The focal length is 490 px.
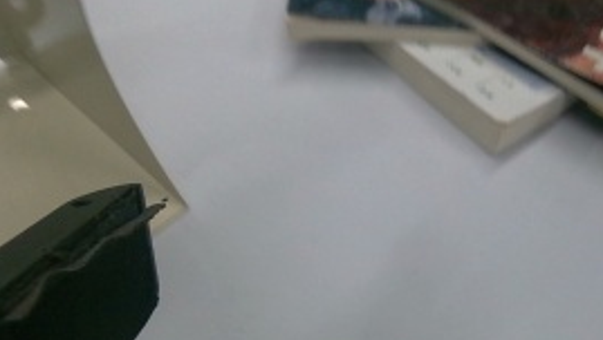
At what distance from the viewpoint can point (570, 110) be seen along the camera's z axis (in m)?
0.23

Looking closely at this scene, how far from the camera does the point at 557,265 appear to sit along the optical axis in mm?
179

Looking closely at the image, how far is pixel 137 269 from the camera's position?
0.08m

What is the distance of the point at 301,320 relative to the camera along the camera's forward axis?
169 millimetres

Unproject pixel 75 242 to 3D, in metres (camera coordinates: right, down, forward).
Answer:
(-0.032, 0.010, 0.072)

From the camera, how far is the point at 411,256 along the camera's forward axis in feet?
0.61

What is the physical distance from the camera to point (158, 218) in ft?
0.66

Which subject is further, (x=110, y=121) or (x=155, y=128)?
(x=155, y=128)

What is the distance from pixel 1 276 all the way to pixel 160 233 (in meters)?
0.14

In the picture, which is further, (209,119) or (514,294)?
(209,119)

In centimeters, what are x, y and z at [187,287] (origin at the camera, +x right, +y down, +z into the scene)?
(-4.1, 4.3, 18.0)

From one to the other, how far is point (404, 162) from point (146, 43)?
153 millimetres

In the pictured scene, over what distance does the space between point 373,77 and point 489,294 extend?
0.421 ft

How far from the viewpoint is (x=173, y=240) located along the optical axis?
194 mm

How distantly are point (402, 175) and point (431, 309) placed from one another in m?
0.06

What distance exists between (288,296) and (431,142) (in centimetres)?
10.0

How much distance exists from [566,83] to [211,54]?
177 millimetres

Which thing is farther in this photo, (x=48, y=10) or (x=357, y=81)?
(x=357, y=81)

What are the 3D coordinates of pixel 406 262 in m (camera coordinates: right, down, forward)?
(0.041, 0.036, 0.183)

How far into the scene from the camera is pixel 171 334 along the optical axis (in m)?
0.17

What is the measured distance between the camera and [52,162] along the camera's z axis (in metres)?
0.22

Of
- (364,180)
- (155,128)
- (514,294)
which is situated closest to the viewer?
(514,294)

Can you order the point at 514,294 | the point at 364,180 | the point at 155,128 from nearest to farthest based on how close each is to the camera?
1. the point at 514,294
2. the point at 364,180
3. the point at 155,128
